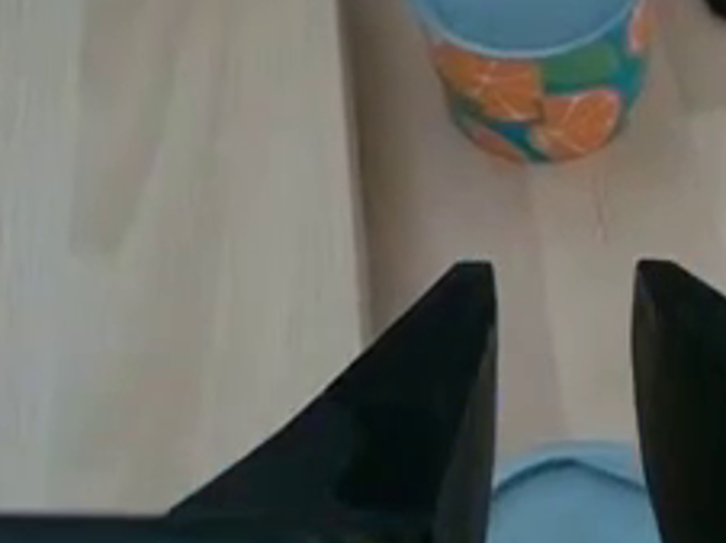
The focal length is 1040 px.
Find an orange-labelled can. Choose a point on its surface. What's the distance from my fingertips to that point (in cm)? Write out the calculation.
Where the fingertips would meet: pixel (559, 303), depth ≈ 11.0 cm
Orange-labelled can: pixel (531, 8), depth ≈ 26.4 cm
Ahead = object depth − fingertip depth = 26.4 − 11.0 = 15.4 cm
Right of the fingertips ≈ 0.7 cm
Down from the fingertips ≈ -4.8 cm
Total distance = √(ahead² + right² + down²) = √(15.4² + 0.7² + (-4.8)²) = 16.1 cm
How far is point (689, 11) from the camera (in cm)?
31.8
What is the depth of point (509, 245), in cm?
28.8
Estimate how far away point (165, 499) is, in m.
0.221
